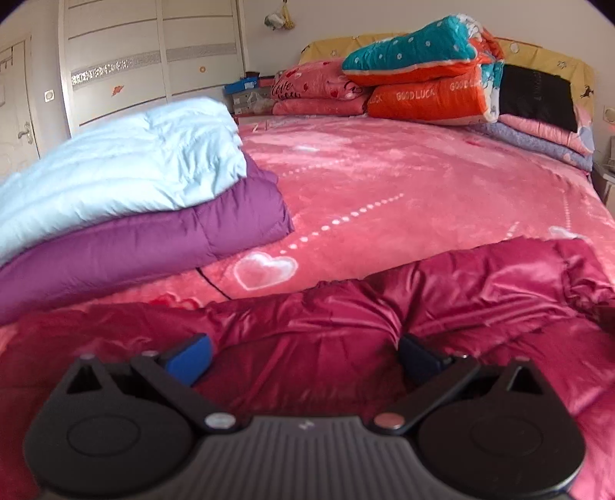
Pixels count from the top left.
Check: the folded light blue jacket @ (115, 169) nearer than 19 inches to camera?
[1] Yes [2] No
1
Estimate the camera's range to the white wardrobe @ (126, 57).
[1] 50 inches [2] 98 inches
1
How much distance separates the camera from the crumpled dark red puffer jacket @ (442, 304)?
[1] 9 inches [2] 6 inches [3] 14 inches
2
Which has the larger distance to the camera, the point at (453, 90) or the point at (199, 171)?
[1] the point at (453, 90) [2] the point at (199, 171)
1
